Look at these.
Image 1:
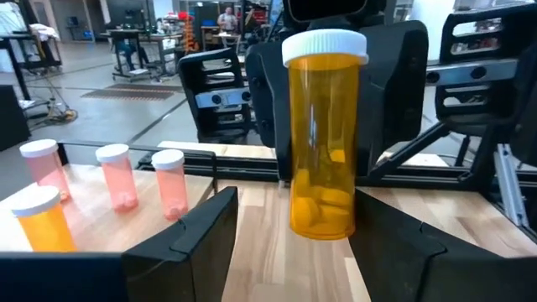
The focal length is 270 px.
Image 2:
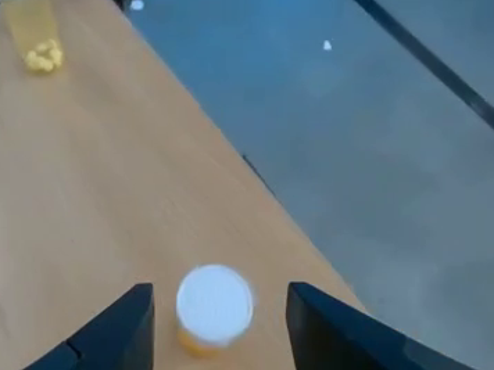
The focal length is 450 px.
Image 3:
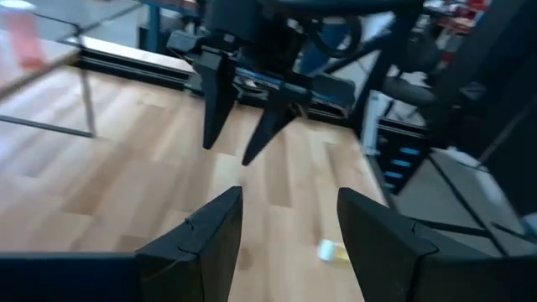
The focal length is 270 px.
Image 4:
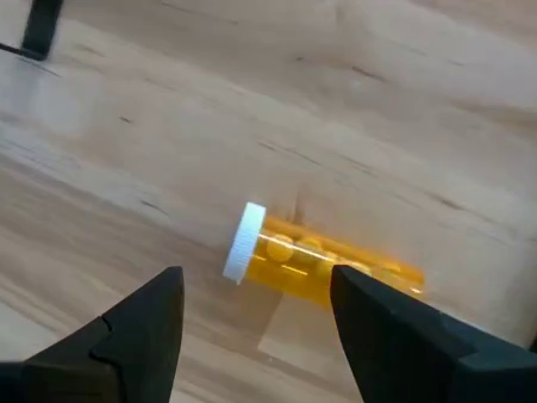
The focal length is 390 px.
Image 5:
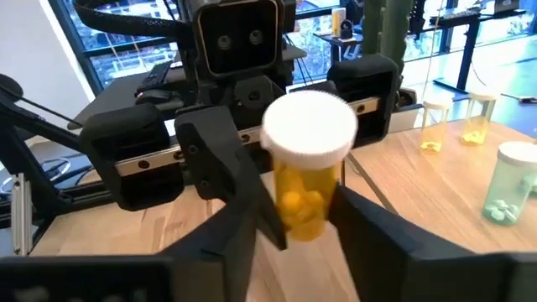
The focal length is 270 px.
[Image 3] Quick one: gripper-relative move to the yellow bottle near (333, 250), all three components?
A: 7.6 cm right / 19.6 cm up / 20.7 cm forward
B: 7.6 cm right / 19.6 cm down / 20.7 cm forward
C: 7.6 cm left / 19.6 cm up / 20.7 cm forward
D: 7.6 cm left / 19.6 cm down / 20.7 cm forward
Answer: B
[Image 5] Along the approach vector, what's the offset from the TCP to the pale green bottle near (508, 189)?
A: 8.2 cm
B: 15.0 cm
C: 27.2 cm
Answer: A
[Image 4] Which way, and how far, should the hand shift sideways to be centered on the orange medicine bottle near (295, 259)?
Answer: 1.4 cm right
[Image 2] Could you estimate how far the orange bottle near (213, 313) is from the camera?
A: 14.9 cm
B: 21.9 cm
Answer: A
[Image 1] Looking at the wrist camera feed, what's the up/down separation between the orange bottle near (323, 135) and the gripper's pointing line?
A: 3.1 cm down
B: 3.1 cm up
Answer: B
